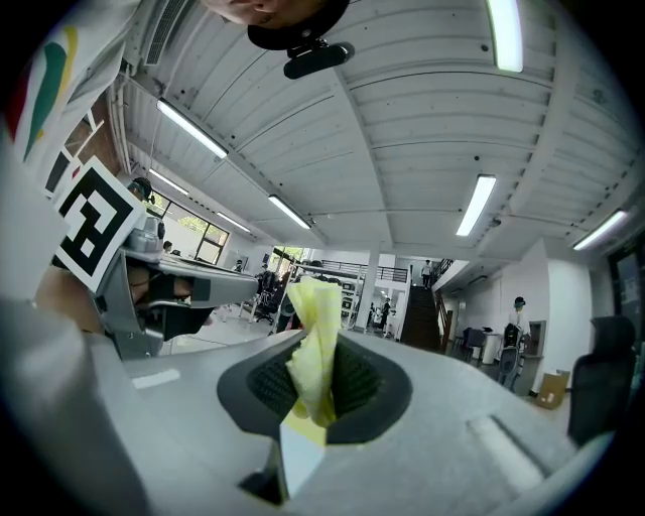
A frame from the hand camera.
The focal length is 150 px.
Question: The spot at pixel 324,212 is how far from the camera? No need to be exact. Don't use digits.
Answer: Three hundred sixteen centimetres

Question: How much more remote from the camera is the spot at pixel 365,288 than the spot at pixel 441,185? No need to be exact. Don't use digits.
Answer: One hundred eighty-six centimetres

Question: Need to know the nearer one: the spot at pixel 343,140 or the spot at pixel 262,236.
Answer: The spot at pixel 343,140

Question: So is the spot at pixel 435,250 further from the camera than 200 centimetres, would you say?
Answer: Yes

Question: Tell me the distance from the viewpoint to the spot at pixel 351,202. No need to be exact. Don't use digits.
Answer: Two hundred fifty-nine centimetres

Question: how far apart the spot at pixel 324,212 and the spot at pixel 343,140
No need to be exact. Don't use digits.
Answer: One hundred seventy centimetres

